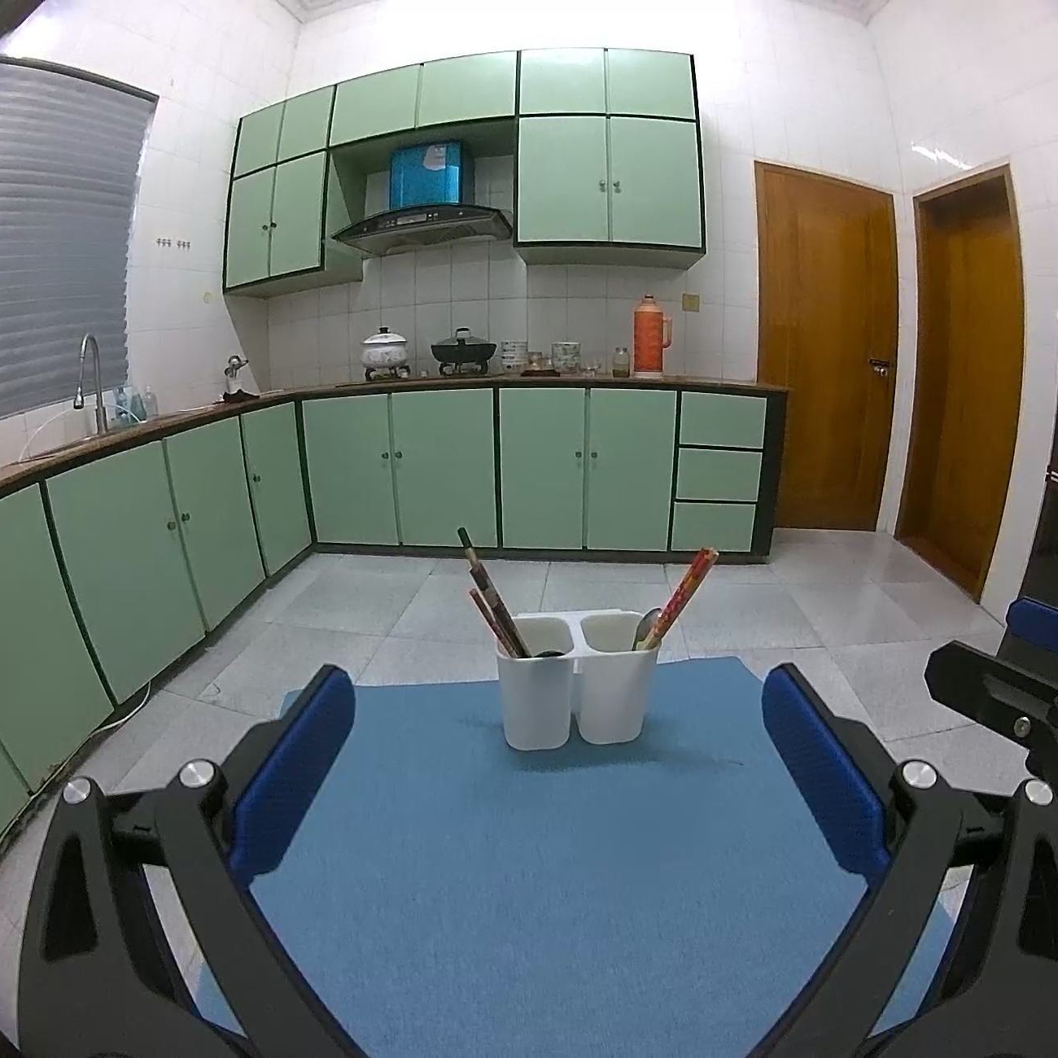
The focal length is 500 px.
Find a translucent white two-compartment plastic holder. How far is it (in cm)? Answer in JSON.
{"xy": [598, 681], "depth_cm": 44.5}
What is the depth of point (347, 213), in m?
1.988
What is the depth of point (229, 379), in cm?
200.0
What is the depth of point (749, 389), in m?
1.865
